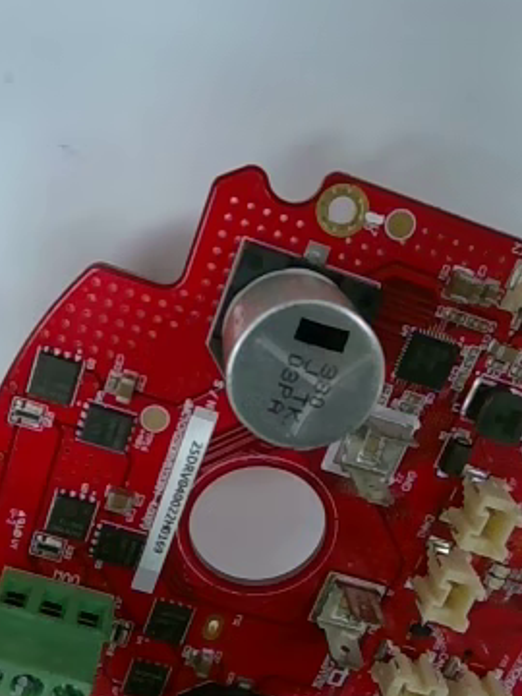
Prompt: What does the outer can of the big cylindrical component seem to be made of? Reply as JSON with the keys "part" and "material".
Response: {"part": "outer can of the cylindrical component", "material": "metal"}

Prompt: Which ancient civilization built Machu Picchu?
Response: Machu Picchu was built by the Inca.

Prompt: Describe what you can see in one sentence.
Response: A red circuit board with a large silver capacitor, a round hole, small black chips, cream connectors and a green terminal block lies on a pale surface.

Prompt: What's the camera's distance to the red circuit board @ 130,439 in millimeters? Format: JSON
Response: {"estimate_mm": 99}

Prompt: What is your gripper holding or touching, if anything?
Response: Nothing that can be seen

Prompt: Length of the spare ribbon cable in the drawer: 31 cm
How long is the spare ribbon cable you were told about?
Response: The spare ribbon cable is 31 cm long.

